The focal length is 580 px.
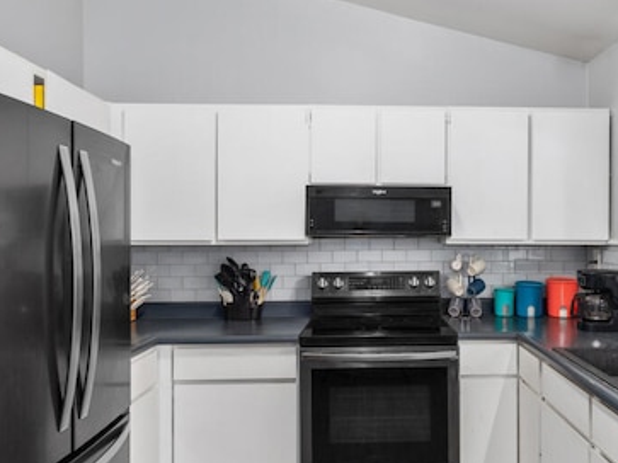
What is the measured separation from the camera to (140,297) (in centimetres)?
316

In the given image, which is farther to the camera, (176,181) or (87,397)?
(176,181)

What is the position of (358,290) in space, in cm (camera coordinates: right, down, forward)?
(26, 31, 305)

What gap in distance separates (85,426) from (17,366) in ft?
1.40

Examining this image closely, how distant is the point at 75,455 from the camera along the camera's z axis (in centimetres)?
175

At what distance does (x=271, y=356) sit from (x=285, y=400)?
0.21m

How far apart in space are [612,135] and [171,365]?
7.99 ft

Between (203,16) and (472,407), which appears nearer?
(472,407)

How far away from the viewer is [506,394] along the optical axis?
102 inches

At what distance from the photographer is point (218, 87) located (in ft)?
11.1

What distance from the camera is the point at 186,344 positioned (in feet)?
8.93

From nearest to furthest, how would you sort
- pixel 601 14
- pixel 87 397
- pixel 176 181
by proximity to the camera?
pixel 87 397, pixel 601 14, pixel 176 181

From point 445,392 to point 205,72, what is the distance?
217 cm

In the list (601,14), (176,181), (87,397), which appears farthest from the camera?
(176,181)

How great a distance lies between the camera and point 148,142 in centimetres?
303

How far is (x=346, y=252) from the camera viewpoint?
3.25 metres

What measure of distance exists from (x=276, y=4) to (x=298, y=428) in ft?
7.48

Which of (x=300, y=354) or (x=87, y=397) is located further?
(x=300, y=354)

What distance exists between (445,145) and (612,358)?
1.31m

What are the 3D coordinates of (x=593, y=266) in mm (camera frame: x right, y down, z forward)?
(1594, 195, 3114)

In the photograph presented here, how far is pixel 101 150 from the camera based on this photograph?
190cm

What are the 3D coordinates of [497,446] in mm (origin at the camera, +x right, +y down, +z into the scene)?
(875, 998, 2594)

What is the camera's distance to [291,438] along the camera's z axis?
2684 millimetres
